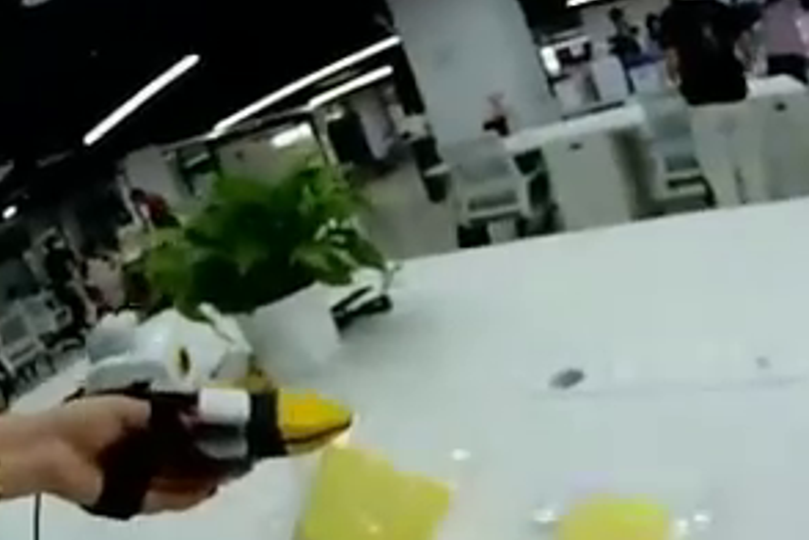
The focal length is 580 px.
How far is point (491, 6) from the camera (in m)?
5.169
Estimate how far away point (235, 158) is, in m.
5.585
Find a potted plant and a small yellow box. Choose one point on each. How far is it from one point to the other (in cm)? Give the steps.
Potted plant: at (254, 254), depth ~ 76.1 cm
Small yellow box: at (370, 516), depth ~ 36.5 cm
Offset in the image plane ~ 26.2 cm
Depth offset = 76.1 - 36.5 = 39.6 cm
Distance = sqrt(offset in the image plane**2 + depth offset**2) = sqrt(26.2**2 + 39.6**2) = 47.5 cm
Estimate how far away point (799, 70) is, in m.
2.356
